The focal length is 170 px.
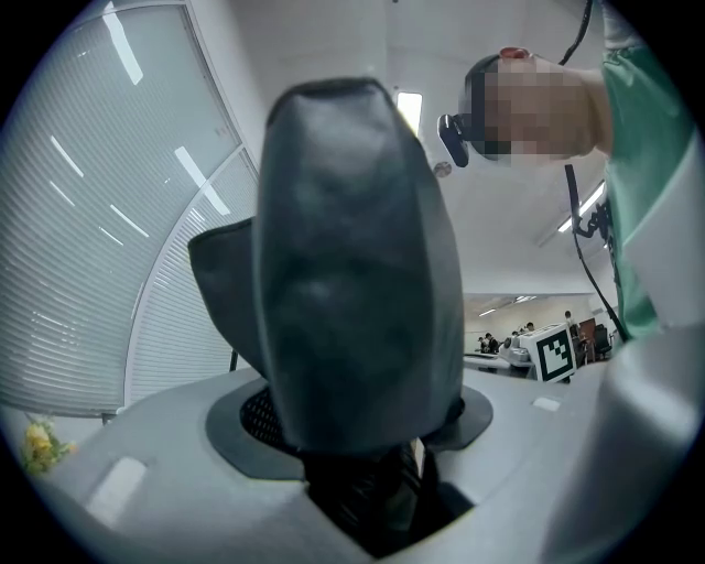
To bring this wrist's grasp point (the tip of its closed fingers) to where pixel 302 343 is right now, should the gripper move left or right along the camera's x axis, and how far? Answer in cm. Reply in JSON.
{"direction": "left", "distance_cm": 2.9}

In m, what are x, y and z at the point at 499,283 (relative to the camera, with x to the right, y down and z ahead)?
(2.647, 0.082, 2.410)

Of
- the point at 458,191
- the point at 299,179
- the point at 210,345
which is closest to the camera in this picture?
the point at 299,179

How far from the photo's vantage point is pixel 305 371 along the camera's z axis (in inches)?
2.67

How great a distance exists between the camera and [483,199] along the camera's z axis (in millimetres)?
1755

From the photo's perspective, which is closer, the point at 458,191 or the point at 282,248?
the point at 282,248

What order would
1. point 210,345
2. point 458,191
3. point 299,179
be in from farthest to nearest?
point 458,191, point 210,345, point 299,179

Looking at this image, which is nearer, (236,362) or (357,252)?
(357,252)

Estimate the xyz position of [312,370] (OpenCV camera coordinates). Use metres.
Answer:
(-0.018, 0.041, 0.067)

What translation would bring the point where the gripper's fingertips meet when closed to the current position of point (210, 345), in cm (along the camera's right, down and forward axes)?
(-85.3, 34.5, 67.2)

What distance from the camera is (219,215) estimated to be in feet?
2.76

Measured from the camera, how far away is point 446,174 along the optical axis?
1.49m

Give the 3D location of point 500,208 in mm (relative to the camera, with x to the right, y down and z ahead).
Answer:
(2056, -975, 1743)

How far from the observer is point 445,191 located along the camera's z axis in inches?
69.49

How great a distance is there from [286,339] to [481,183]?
8.675ft

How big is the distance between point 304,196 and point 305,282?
0.04 metres

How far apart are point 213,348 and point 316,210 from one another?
1192 mm

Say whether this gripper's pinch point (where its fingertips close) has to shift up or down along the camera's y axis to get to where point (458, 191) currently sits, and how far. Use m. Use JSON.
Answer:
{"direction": "up", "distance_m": 1.166}

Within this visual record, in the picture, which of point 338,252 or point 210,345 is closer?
point 338,252

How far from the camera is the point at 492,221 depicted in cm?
189.6

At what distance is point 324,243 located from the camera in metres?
0.07

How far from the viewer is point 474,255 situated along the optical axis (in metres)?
2.31

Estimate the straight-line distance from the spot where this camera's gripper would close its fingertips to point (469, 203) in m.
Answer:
2.54

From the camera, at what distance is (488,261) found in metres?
2.30

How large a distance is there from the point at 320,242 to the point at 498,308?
18.525 ft

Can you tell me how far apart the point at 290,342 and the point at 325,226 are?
0.05 meters

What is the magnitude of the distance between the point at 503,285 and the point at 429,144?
270.1 cm
